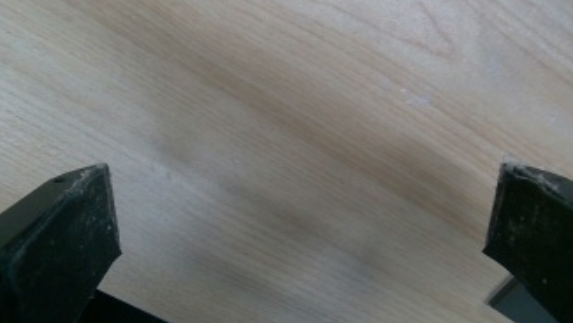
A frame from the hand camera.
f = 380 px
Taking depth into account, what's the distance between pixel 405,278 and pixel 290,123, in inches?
2.6 inches
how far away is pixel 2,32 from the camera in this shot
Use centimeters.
10.4 centimeters
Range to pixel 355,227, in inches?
4.8 inches
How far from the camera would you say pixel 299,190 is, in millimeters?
119 millimeters
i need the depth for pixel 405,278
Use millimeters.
128 millimeters
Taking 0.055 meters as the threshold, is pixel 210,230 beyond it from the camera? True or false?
true
